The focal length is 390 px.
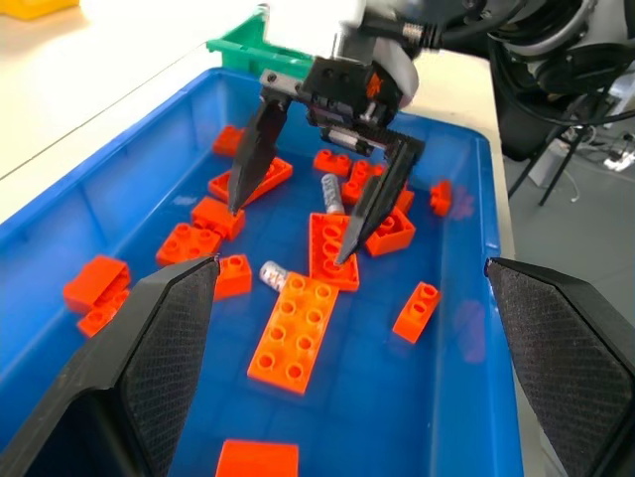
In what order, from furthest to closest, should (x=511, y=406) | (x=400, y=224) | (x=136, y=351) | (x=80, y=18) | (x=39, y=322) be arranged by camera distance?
(x=80, y=18), (x=400, y=224), (x=39, y=322), (x=511, y=406), (x=136, y=351)

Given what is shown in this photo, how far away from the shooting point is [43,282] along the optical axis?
0.193m

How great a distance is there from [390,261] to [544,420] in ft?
0.615

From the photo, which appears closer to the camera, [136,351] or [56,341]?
[136,351]

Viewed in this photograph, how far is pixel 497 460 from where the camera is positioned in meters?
0.129

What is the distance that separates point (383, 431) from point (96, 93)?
38.9 centimetres

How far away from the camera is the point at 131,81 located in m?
0.405

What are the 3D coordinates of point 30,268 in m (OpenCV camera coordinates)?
(-0.136, 0.013, 0.183)

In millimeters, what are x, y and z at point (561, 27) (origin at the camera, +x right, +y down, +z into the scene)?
(163, -143, 257)

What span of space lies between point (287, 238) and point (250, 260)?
0.032 metres

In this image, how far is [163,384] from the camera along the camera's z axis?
6.7cm

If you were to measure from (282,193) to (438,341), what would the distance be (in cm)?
15.6

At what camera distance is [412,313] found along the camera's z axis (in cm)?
21.4

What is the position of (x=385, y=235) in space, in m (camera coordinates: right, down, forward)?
(0.045, -0.004, 0.258)

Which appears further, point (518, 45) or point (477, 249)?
point (518, 45)

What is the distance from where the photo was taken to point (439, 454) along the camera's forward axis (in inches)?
6.70

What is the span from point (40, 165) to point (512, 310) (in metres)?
0.328

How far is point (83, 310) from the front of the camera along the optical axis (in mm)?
204

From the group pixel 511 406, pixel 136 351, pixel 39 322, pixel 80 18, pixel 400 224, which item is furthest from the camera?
pixel 80 18

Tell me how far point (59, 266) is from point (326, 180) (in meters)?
0.184

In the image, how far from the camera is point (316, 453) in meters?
0.177

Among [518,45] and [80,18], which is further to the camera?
[80,18]

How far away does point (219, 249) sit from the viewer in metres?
0.250
